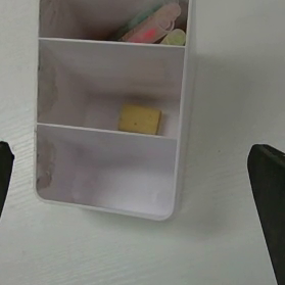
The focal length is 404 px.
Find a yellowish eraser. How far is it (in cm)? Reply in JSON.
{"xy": [140, 118], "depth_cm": 32.4}
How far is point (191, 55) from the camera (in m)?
0.26
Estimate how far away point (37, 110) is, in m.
0.26
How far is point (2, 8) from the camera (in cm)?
40.1
